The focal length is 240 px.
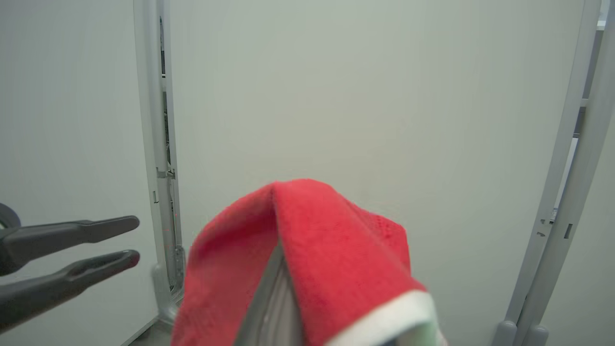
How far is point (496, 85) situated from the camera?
476mm

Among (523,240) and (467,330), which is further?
(467,330)

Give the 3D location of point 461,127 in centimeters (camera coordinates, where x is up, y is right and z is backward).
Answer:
(10.0, 34.0, -51.0)

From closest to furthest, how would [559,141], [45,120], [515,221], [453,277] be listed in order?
[45,120], [559,141], [515,221], [453,277]

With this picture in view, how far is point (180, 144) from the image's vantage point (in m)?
0.727

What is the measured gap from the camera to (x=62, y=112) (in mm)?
431

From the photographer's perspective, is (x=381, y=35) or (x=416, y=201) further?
(x=416, y=201)

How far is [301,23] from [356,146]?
319 mm

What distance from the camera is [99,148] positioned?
1.658ft

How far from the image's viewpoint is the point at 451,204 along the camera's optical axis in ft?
1.798

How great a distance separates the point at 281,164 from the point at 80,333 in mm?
606

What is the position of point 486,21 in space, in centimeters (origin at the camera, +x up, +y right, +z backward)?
(30.4, 36.1, -45.4)

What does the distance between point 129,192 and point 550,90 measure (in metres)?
0.978

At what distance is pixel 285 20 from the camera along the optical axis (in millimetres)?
559

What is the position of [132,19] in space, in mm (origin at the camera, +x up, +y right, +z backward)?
(360, -411, -531)

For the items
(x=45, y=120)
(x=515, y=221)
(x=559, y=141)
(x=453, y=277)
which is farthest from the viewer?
(x=453, y=277)

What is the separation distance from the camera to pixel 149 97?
0.597m

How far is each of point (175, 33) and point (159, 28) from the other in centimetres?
4.1

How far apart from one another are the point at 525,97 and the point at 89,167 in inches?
36.68

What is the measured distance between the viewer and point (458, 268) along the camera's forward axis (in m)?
0.567

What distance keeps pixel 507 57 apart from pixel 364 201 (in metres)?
0.427

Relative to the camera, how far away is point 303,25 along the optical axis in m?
0.550

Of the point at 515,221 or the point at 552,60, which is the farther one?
the point at 515,221
